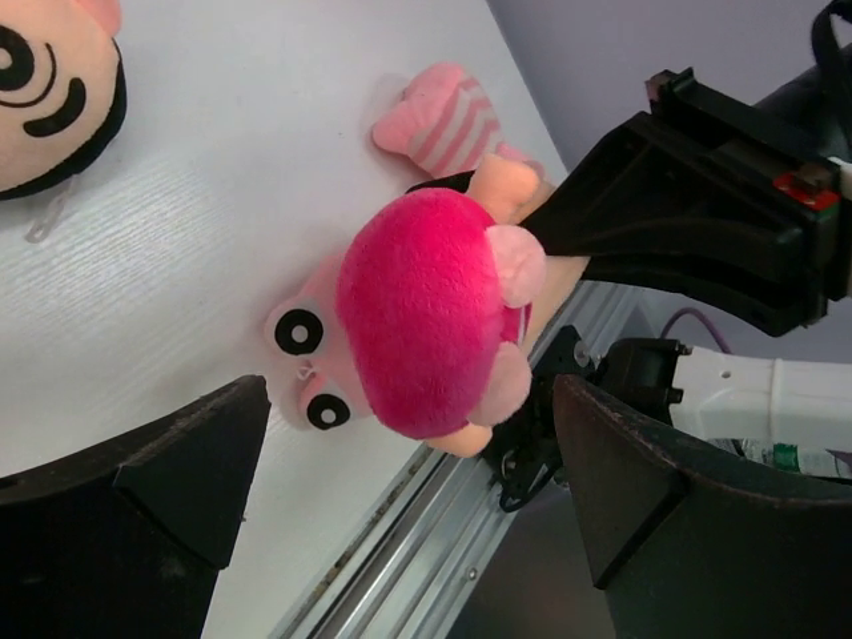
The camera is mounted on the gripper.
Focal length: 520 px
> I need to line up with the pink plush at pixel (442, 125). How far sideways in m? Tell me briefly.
It comes to 0.017 m right.
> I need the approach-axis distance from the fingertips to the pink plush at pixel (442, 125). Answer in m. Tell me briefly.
Approx. 0.295 m.
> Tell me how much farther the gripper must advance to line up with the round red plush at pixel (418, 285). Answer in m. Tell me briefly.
About 0.027 m, forward only.
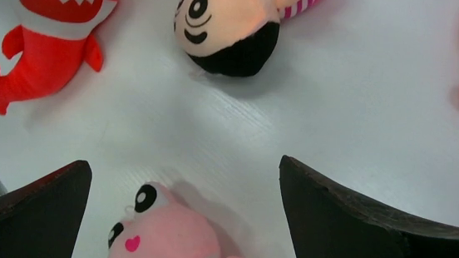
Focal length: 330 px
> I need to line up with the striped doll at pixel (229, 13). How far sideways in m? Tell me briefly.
It comes to 0.034 m right.
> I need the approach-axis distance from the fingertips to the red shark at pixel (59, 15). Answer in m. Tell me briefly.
Approx. 0.240 m.
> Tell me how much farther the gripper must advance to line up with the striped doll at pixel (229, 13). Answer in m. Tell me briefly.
About 0.157 m, forward only.
